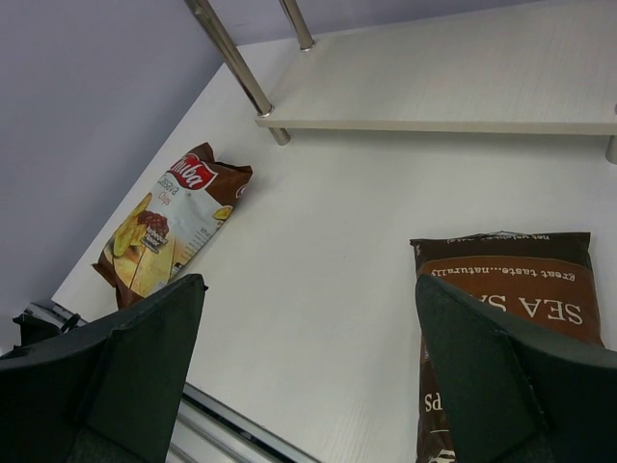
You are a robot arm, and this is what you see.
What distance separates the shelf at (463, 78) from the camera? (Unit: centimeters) That's 45.9 cm.
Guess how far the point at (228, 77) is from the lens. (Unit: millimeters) Roughly 860 mm from the viewpoint.
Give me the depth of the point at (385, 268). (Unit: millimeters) The point at (385, 268) sits about 439 mm away.
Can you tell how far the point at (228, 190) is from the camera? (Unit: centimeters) I'd say 55.7 cm.
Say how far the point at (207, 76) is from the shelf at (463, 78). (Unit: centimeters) That's roughly 67.4 cm.
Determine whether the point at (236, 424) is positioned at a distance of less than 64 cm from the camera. yes
